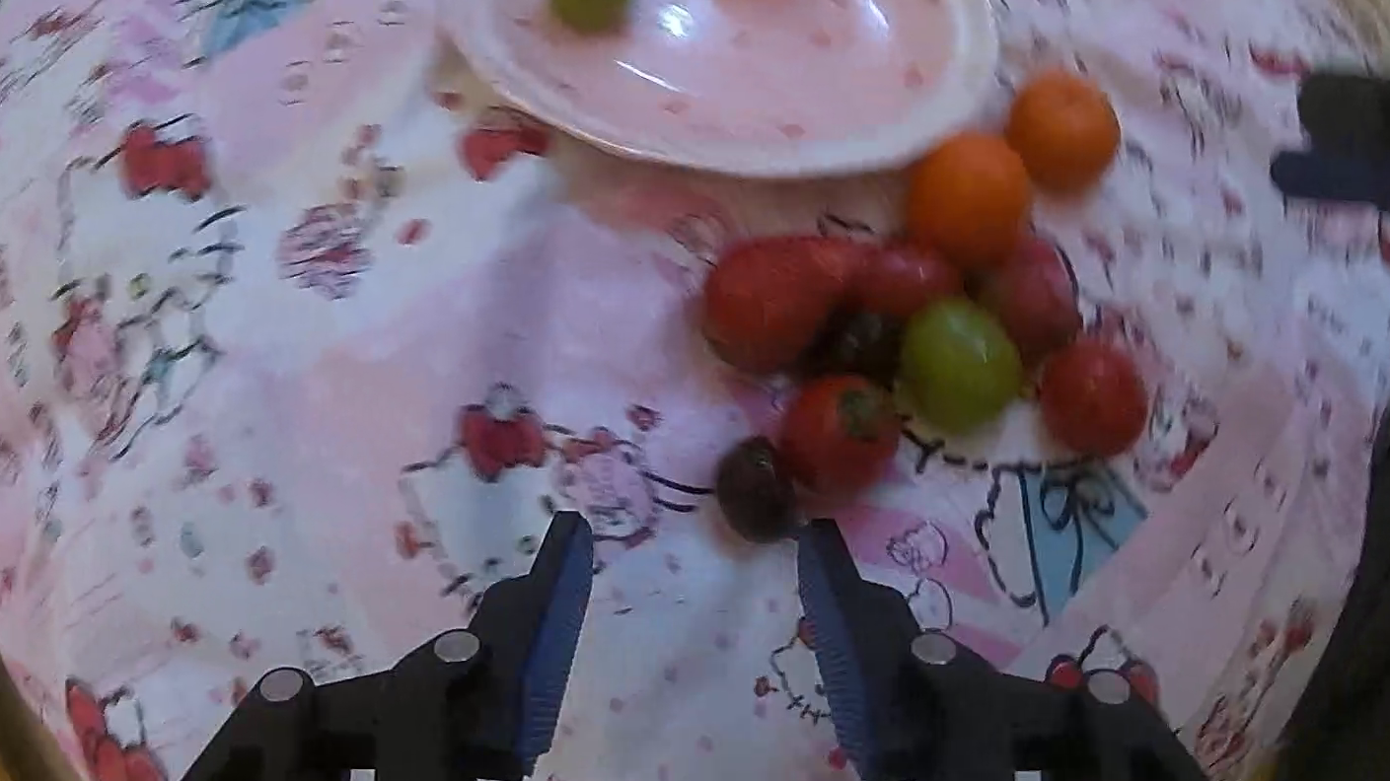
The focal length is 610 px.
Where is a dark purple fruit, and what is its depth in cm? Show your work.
Pixel: (757, 495)
Endpoints: (733, 449), (778, 539)
Span in the image = sqrt((778 - 733)**2 + (539 - 449)**2) = 101 px
True span ~ 2.4 cm
Depth = focal length * true span / span in the image = 610 * 2.4 / 101 = 14.5 cm
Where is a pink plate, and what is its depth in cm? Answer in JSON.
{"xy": [844, 68], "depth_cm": 19.3}
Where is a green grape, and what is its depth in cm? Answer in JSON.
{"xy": [960, 357], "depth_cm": 13.9}
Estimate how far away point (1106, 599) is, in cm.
13.4
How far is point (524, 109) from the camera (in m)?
0.15
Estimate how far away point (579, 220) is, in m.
0.16
